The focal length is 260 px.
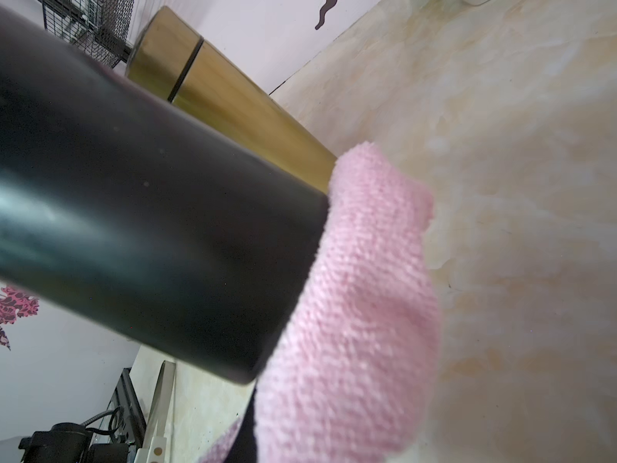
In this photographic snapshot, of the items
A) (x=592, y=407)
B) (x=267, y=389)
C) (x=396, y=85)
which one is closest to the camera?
(x=267, y=389)

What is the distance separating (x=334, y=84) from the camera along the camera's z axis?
0.425m

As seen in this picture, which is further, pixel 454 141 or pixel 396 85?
pixel 396 85

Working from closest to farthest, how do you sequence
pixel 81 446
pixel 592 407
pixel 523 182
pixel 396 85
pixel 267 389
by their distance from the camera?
1. pixel 267 389
2. pixel 592 407
3. pixel 523 182
4. pixel 396 85
5. pixel 81 446

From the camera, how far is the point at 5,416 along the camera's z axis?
52.4 centimetres

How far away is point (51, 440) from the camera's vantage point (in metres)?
0.337

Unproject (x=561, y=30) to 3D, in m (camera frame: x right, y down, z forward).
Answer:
(0.187, -0.139, 0.201)

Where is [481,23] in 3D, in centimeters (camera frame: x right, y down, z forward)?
(16.6, -18.7, 25.5)

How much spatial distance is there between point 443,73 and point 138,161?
304 millimetres

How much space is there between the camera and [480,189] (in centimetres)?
20.0

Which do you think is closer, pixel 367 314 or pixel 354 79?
pixel 367 314

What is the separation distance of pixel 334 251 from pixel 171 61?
0.182 meters

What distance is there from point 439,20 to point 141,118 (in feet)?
1.202

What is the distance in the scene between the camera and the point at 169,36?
0.161 metres

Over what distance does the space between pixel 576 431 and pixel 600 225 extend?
9.6cm

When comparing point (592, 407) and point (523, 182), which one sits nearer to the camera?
point (592, 407)

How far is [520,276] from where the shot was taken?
0.165 m

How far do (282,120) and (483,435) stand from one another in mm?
235

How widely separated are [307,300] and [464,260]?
17.1 cm

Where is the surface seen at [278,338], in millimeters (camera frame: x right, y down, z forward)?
(-8, 23, 62)

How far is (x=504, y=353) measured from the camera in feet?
0.516

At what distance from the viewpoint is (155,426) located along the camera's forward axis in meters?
0.383

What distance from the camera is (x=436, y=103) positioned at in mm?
259
